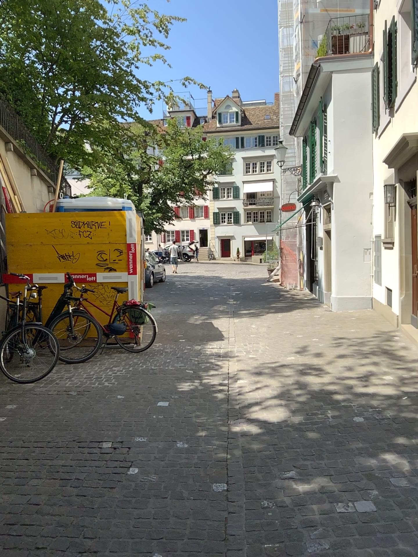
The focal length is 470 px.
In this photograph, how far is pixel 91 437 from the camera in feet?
12.5

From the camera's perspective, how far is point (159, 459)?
342cm

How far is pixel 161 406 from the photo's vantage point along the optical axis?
4488mm

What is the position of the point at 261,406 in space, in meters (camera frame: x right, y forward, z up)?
(0.49, 4.41, -1.23)

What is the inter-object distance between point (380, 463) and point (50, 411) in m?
2.91

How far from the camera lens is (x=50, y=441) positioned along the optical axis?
3.71 metres

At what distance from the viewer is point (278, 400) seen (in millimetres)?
4547

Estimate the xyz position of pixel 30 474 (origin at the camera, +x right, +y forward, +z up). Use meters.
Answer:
(-1.22, 3.19, -1.35)

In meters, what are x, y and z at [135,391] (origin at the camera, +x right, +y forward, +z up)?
(-0.79, 4.92, -1.21)

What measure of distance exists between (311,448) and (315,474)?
0.40 metres

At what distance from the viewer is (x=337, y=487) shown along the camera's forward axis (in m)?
2.90

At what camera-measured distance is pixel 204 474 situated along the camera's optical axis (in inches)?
126

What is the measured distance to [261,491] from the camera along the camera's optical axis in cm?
293

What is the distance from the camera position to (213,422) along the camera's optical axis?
13.5 feet
